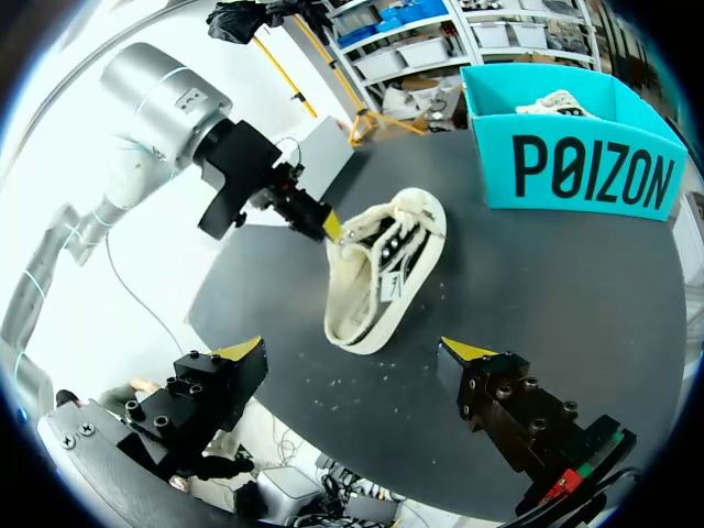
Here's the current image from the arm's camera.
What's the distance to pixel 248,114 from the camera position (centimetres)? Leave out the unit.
141.3

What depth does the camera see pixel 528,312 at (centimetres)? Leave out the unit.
21.0

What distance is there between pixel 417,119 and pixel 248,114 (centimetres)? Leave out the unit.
150.2

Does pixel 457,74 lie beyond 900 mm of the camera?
yep

